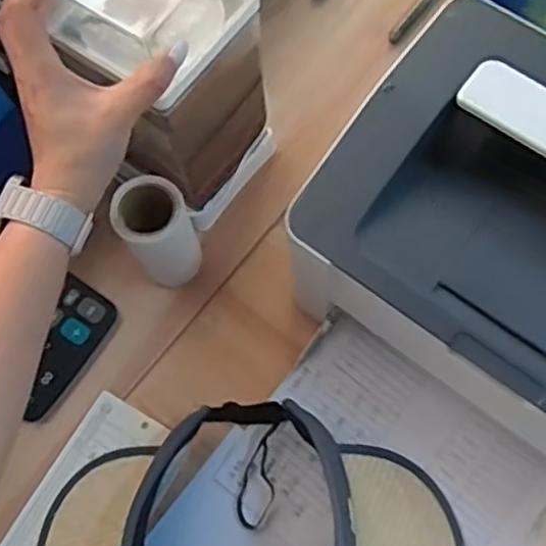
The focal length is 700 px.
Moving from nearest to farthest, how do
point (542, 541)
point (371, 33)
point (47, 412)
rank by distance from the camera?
point (542, 541), point (47, 412), point (371, 33)

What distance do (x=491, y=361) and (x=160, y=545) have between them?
28.8 centimetres

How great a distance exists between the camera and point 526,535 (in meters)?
0.515

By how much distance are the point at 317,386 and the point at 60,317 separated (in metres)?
0.221

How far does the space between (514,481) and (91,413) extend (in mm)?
335

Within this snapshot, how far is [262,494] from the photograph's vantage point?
1.773ft

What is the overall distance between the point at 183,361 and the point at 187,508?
11.7 cm

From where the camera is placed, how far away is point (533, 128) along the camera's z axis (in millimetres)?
451

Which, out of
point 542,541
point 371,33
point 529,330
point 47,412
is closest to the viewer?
point 529,330

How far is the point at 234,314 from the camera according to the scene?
1.959 ft

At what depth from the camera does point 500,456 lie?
53.0 cm

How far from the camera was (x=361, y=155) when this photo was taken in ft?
1.479

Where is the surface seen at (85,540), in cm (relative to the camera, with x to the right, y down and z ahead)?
(-13.5, 19.3, 51.1)

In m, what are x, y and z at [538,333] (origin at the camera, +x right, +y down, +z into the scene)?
(0.164, 0.037, 0.429)

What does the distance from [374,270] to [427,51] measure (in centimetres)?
15.2

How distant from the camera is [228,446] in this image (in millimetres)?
554

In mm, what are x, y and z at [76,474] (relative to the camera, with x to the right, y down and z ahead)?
(-154, 157, 554)

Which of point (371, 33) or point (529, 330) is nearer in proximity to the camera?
point (529, 330)

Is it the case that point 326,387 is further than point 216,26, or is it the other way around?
point 326,387

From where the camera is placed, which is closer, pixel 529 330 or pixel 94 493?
pixel 529 330

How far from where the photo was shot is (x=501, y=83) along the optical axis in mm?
454

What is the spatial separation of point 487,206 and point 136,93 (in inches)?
9.27

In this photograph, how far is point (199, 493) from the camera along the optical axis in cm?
54.4
